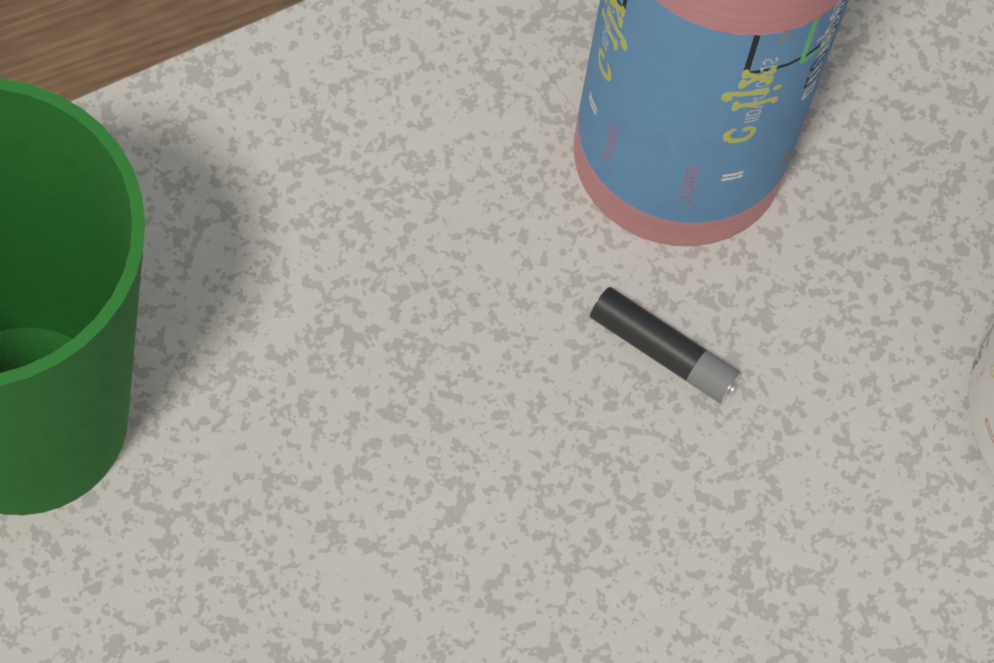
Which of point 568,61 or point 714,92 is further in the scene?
point 568,61

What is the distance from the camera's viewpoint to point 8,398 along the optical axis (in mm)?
549

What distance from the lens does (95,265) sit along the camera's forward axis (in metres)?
0.618

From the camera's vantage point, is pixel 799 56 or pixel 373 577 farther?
pixel 373 577

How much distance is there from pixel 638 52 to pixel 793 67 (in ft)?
0.128

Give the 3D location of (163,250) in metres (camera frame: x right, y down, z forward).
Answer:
(-0.094, -0.023, 0.680)

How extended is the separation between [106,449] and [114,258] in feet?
0.192

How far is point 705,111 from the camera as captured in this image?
622 mm

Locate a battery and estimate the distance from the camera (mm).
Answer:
(665,345), 667 mm

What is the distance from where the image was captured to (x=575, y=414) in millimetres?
668

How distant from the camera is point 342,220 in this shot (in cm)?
68.8

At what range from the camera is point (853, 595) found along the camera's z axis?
65.1 cm

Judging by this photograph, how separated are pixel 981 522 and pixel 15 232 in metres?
0.270

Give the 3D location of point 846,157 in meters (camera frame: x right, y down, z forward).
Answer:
(0.102, -0.051, 0.707)

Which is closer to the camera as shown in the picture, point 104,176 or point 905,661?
point 104,176

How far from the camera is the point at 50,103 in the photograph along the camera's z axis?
1.866 ft

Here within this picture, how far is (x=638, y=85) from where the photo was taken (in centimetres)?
62.6

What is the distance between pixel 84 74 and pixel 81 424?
1.022 m
